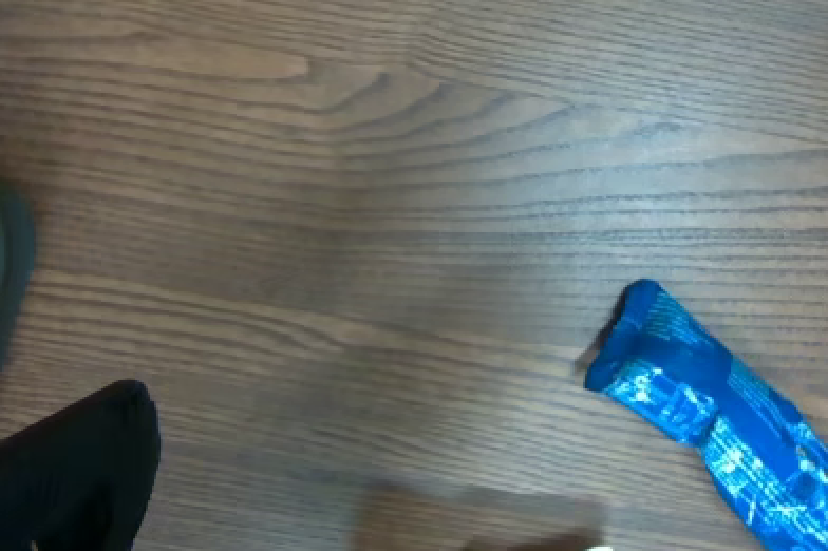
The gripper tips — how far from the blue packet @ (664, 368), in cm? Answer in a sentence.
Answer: From the end effector fingertips to the blue packet @ (664, 368) it is 22.9 cm.
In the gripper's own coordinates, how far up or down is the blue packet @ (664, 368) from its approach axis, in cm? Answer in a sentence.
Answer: For the arm to point straight at the blue packet @ (664, 368), its up/down shift in the tool frame is 13.9 cm down.
